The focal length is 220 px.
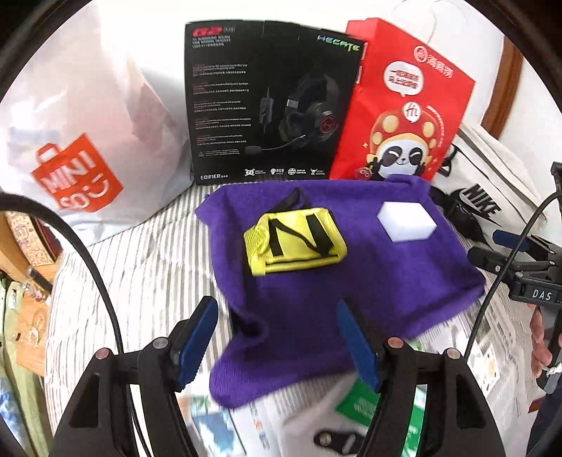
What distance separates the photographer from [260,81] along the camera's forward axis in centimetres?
19.4

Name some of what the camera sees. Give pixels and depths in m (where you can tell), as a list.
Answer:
- black headset box (267,105): 0.223 m
- purple knitted cloth (351,281): 0.224 m
- white foam block (407,221): 0.250 m
- striped bedsheet (141,263): 0.216 m
- white Miniso bag (77,175)

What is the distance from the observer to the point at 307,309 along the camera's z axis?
0.663 ft

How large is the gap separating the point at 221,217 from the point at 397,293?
21.6cm

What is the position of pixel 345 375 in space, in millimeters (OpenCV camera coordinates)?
(63, 122, 167)

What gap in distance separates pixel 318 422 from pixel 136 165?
305mm

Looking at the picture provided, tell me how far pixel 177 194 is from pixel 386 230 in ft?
0.98

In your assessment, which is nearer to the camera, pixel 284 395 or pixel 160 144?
pixel 284 395

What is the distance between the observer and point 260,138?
0.26 meters

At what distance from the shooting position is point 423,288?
0.23m

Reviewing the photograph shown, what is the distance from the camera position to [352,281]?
0.736 feet

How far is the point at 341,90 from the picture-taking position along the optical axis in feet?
0.70

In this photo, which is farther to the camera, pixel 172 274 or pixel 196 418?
pixel 172 274

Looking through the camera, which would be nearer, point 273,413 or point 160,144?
point 273,413

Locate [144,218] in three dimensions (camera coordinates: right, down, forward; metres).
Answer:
(-0.177, -0.034, 0.247)

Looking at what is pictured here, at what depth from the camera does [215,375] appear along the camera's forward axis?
0.14 meters

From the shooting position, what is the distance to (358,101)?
0.741 ft

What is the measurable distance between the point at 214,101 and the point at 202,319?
0.23 metres
